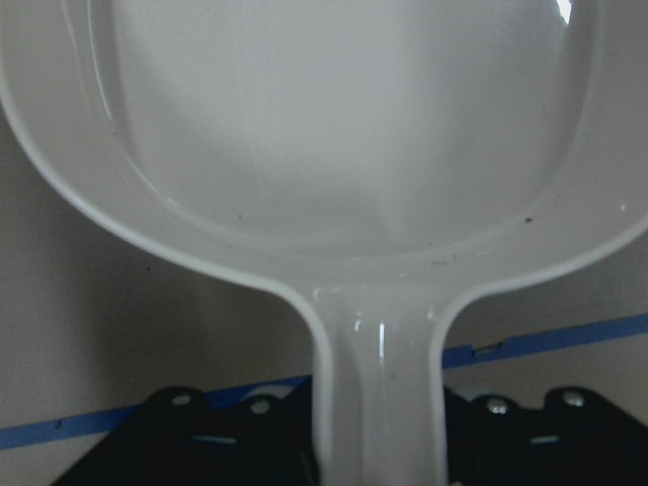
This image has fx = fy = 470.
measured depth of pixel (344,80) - 7.8 in
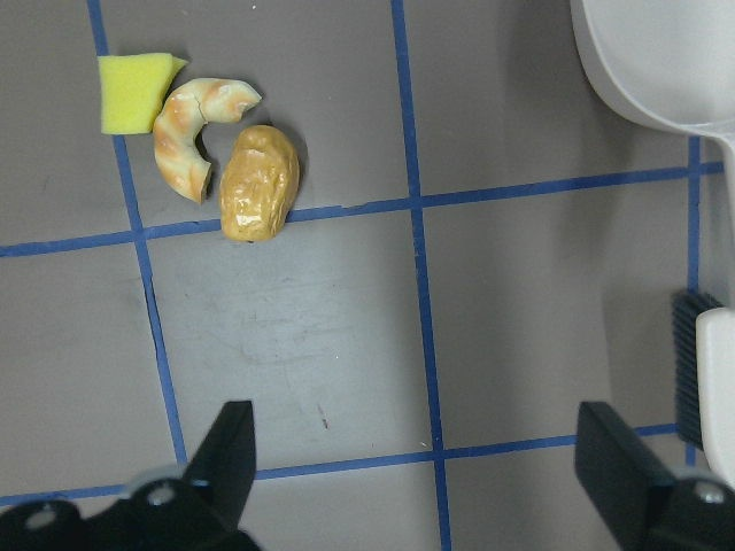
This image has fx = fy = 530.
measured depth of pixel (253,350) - 18.5 in
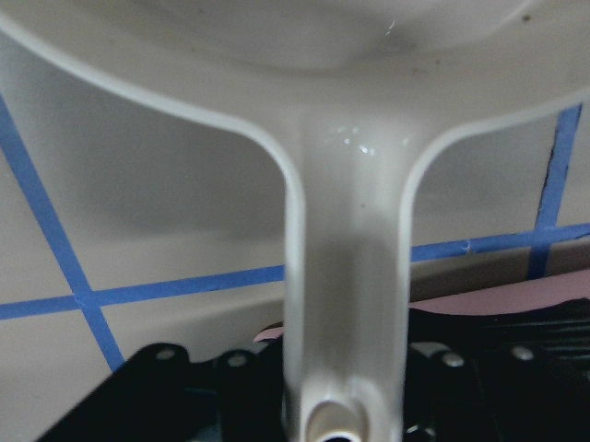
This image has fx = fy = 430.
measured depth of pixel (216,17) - 6.0 in
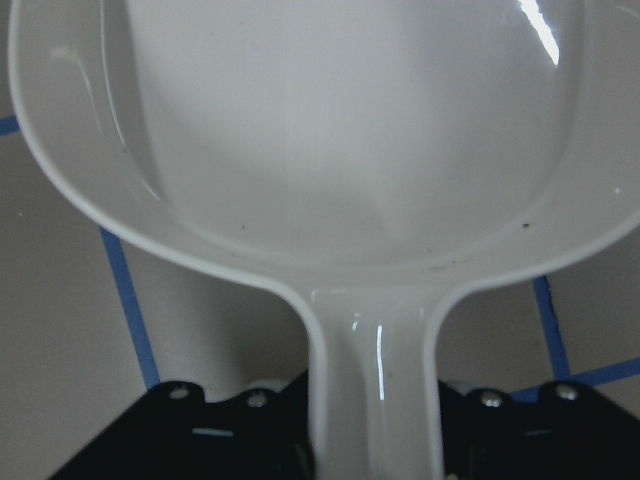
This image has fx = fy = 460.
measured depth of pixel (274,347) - 10.8 in
